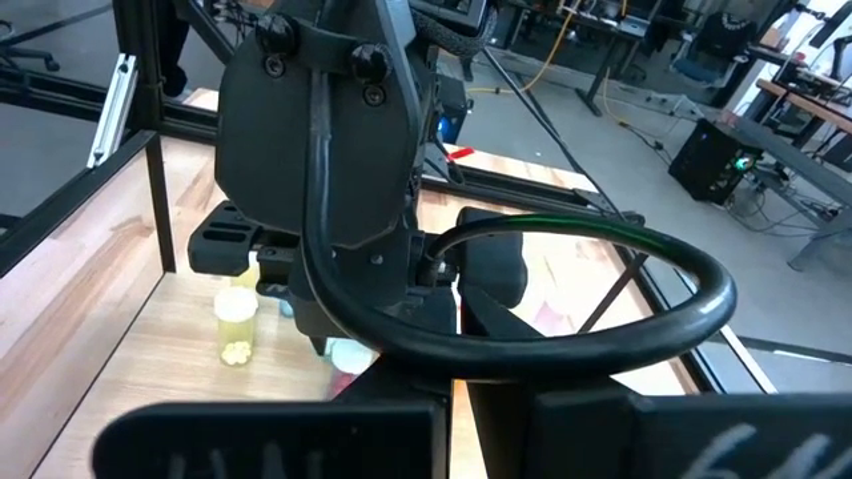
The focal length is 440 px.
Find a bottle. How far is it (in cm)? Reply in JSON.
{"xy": [234, 304], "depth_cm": 29.2}
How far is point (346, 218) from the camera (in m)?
0.13
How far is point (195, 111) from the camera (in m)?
0.64
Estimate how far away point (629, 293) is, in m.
0.60
